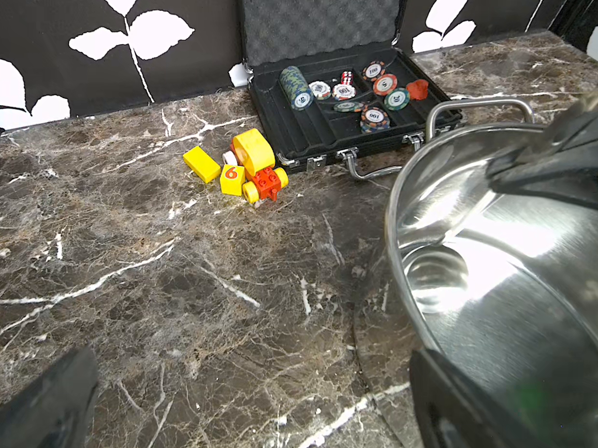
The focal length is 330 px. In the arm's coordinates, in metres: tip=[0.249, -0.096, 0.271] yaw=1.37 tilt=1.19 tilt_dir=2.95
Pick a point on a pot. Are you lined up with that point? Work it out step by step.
Pot: pixel (497, 299)
Where the gripper would land, going straight down: (261, 446)
Gap right in the image ~ 0.259 m
Gap up in the image ~ 0.116 m
Image right, in the arm's axes = (cos(yaw), sin(yaw)) = (cos(1.37), sin(1.37)) = (0.199, 0.980)
Image up, in the arm's axes = (-sin(yaw), cos(yaw)) = (-0.980, 0.199)
Move = gap right * image right + gap up * image up = 0.259 * (0.199, 0.980) + 0.116 * (-0.980, 0.199) = (-0.062, 0.277) m
Target = tip + move = (0.249, -0.096) + (-0.062, 0.277) = (0.187, 0.181) m
Distance to move = sqrt((-0.062)**2 + 0.277**2) = 0.284 m
Lined up (within 0.02 m)? 0.284 >= 0.02, so no
